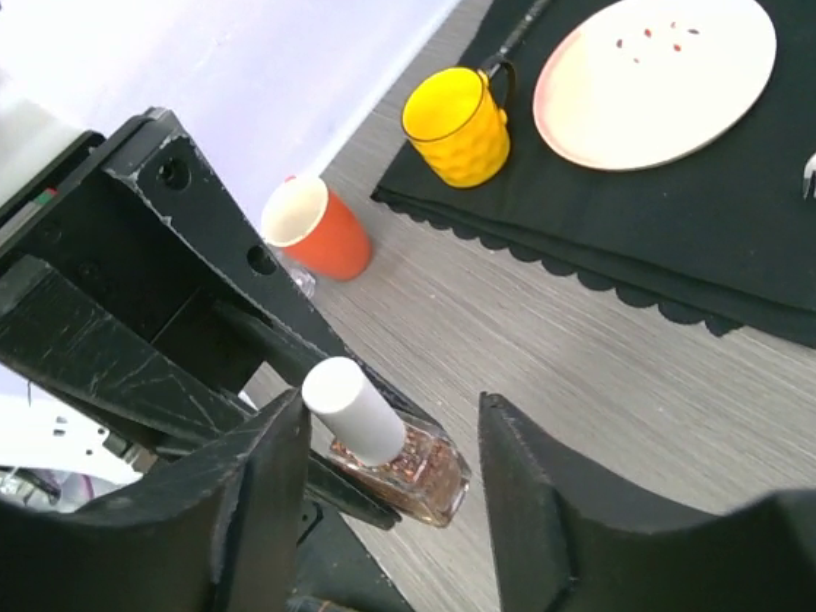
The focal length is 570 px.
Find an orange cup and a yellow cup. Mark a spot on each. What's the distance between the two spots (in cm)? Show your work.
Orange cup: at (308, 224), depth ≈ 59.4 cm
Yellow cup: at (454, 119), depth ≈ 55.2 cm
Offset in the image plane ≈ 17.5 cm
Depth offset = 59.4 - 55.2 = 4.2 cm
Straight-line distance = √(offset in the image plane² + depth offset²) = √(17.5² + 4.2²) = 18.0 cm
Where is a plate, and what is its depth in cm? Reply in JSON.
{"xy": [659, 73], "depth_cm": 52.8}
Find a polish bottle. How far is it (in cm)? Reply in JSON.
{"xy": [406, 460], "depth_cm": 16.1}
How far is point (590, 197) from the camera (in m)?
0.519
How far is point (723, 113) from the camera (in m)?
0.478
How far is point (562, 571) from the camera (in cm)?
6.8
